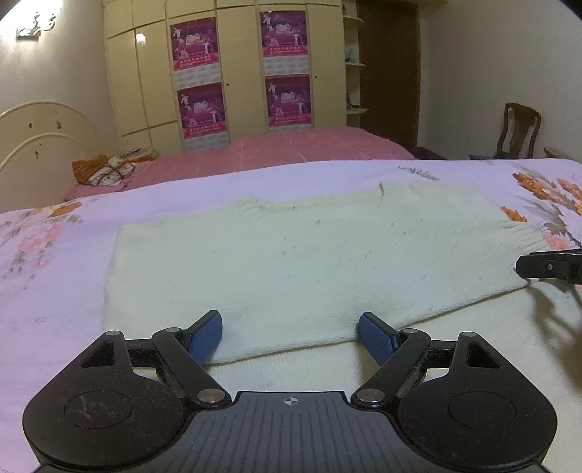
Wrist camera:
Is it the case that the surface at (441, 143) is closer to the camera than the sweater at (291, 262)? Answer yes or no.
no
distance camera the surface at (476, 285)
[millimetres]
Estimated at 156 millimetres.
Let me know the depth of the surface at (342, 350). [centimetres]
Maybe 12.9 centimetres.
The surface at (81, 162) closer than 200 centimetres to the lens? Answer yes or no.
yes
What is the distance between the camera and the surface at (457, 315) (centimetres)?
13.9 centimetres or so.
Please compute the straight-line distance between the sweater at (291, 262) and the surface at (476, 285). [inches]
The distance is about 5.2 inches.
